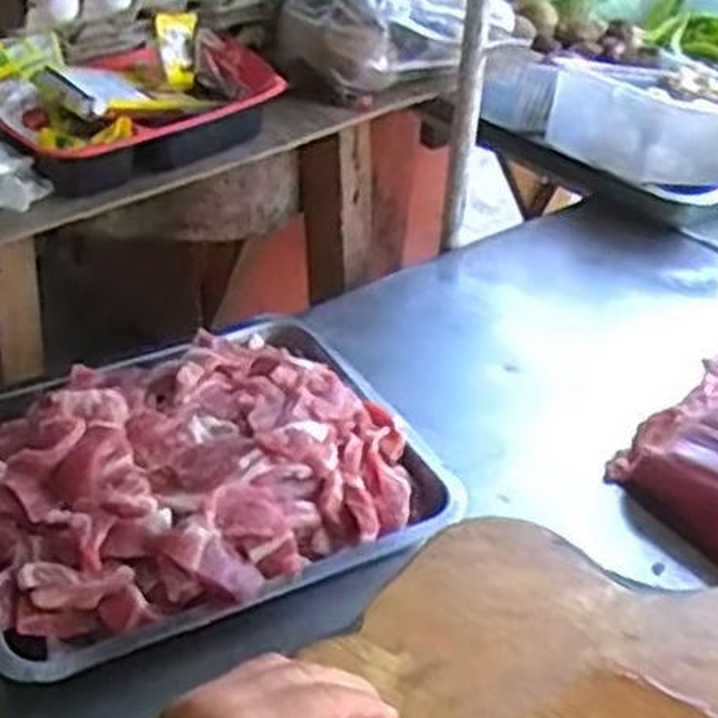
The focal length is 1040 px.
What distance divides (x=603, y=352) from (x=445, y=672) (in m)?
0.437

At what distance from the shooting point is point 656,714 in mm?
484

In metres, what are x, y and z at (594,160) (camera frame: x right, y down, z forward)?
(0.228, -0.193, 1.035)

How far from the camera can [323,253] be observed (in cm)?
97.7

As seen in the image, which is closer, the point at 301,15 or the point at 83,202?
the point at 83,202

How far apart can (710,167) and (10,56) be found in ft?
2.171

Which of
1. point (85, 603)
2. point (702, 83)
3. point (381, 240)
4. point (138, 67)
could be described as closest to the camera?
point (85, 603)

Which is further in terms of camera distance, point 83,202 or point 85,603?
point 83,202

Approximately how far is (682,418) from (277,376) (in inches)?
11.22

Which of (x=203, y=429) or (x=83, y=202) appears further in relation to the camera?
(x=83, y=202)

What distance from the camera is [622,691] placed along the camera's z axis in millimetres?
492

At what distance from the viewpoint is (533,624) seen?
519 mm

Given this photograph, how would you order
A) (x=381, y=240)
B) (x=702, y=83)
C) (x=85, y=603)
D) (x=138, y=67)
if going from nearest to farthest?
(x=85, y=603)
(x=138, y=67)
(x=702, y=83)
(x=381, y=240)

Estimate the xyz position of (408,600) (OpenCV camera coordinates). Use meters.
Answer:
(0.025, 0.124, 0.532)

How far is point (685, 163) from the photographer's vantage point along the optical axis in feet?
3.312

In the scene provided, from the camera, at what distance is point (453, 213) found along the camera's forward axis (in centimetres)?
96.4

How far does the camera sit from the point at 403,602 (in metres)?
0.531

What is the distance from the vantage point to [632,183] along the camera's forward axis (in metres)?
0.997

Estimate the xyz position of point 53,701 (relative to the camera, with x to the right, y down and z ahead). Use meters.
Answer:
(-0.175, 0.196, 0.581)

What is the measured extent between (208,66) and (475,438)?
36.3cm

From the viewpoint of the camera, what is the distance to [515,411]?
79.7 centimetres

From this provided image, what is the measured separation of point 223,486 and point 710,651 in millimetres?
277

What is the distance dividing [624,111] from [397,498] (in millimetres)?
516
